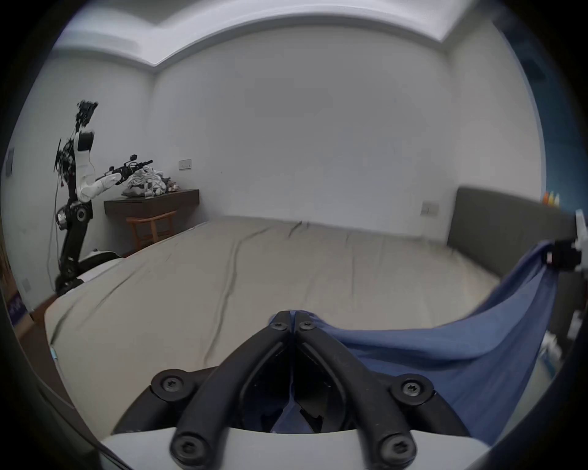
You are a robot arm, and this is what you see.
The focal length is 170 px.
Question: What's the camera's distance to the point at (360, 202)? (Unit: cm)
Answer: Close to 122.8 cm.

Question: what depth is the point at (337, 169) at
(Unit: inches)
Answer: About 46.7 in from the camera.

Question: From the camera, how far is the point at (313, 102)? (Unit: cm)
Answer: The camera is 104.7 cm from the point at (313, 102).

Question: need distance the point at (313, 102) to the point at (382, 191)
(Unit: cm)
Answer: ~84.5 cm

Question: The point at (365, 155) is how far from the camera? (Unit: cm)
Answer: Roughly 111.4 cm from the viewpoint.

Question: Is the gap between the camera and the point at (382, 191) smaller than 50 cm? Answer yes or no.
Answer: No

